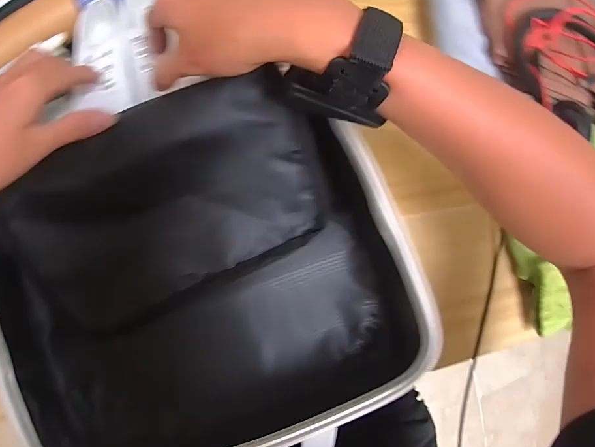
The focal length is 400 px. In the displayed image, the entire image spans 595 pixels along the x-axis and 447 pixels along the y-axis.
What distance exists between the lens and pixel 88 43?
1.063ft

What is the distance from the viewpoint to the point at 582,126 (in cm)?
30.1

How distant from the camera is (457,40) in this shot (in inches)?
14.85

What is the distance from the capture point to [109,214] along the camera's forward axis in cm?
29.6

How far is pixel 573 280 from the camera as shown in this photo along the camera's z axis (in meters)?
0.221

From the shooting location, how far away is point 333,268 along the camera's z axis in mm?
335

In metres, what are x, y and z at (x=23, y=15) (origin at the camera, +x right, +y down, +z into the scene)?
(-0.281, -0.222, 0.305)

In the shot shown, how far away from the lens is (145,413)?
12.27 inches

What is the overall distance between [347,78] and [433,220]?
7.91 inches

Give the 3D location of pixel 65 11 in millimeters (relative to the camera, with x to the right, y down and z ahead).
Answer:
(-230, -217, 315)

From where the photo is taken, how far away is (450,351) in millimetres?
336

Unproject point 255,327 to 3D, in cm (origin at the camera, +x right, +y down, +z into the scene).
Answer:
(-3.5, 8.8, 33.2)

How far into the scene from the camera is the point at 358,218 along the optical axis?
0.343 m
